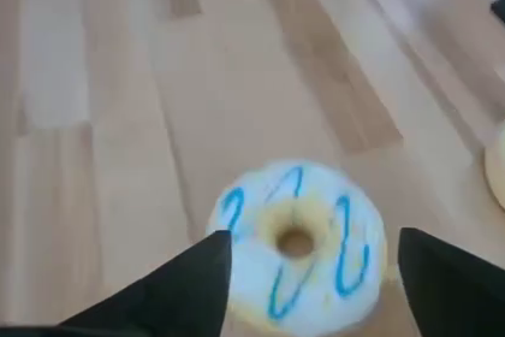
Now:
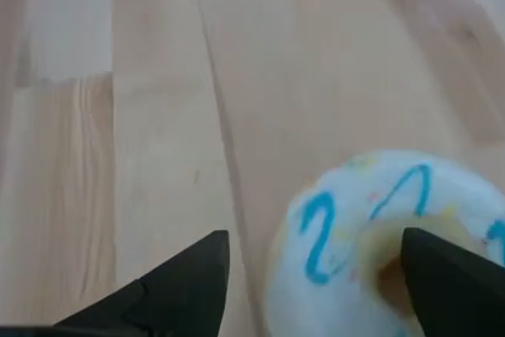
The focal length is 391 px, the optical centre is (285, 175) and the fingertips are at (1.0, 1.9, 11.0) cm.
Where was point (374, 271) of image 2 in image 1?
[272, 234]
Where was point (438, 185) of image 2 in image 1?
[307, 178]
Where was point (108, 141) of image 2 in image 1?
[90, 174]
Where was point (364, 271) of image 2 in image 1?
[265, 234]
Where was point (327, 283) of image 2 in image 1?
[239, 243]
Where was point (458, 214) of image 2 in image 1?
[319, 194]
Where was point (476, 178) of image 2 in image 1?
[332, 172]
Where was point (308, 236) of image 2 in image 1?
[227, 215]
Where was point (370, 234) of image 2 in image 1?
[266, 211]
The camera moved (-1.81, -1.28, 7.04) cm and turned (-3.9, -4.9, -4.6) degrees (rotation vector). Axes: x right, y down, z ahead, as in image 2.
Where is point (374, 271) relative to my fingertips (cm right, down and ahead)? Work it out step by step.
Same point in image 1: (272, 234)
Lens distortion: small
With the camera's turn undone = (272, 234) rotated by (3.9, 4.9, 4.6) degrees = (302, 207)
Disparity in x = 302 − 374 = -72 px
Pixels from centre = 302 − 285 = 17 px
Depth = (focal length × move right − pixels from centre × move ahead) / disparity = (391 × (-1.81) − 17 × 7.04) / (-72) = (-707.71 − 119.68) / (-72) = -827.39 / (-72) = 11.5 cm
Right of the camera = (x − centre x) × depth / focal length = (374 − 285) × 11.5 / 391 = 2.6 cm
Down from the camera = (y − centre y) × depth / focal length = (271 − 175) × 11.5 / 391 = 2.8 cm
Offset = (right, down, depth) − fingertips = (2.6, 2.8, 11.5) − (1.0, 1.9, 11.0) = (1.6, 0.9, 0.5) cm
Would the fingertips close on that exact spot? maybe
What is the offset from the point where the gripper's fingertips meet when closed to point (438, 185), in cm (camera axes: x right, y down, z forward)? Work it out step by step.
Same point in image 1: (307, 178)
Lens distortion: small
With the camera's turn undone = (307, 178) rotated by (3.9, 4.9, 4.6) degrees = (342, 154)
Disparity in x = 342 − 438 = -96 px
Pixels from centre = 342 − 285 = 57 px
Depth = (focal length × move right − pixels from centre × move ahead) / disparity = (391 × (-1.81) − 57 × 7.04) / (-96) = (-707.71 − 401.28) / (-96) = -1108.99 / (-96) = 11.6 cm
Right of the camera = (x − centre x) × depth / focal length = (438 − 285) × 11.6 / 391 = 4.5 cm
Down from the camera = (y − centre y) × depth / focal length = (185 − 175) × 11.6 / 391 = 0.3 cm
Offset = (right, down, depth) − fingertips = (4.5, 0.3, 11.6) − (1.0, 1.9, 11.0) = (3.5, -1.6, 0.6) cm
Would the fingertips close on that exact spot? maybe
